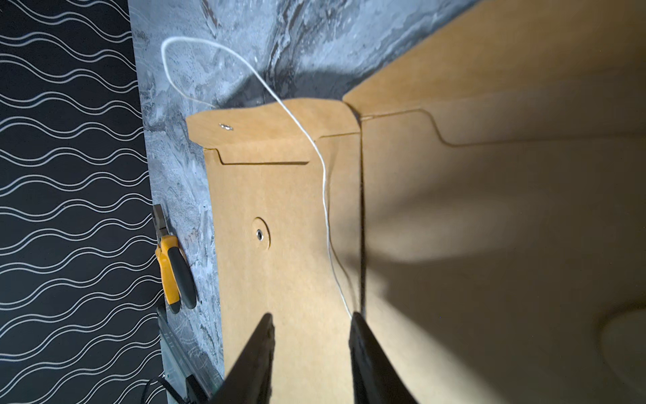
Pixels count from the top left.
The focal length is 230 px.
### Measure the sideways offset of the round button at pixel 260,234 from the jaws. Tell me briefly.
Around 4 cm left.

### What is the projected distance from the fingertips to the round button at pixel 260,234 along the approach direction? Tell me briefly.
Still 8 cm.

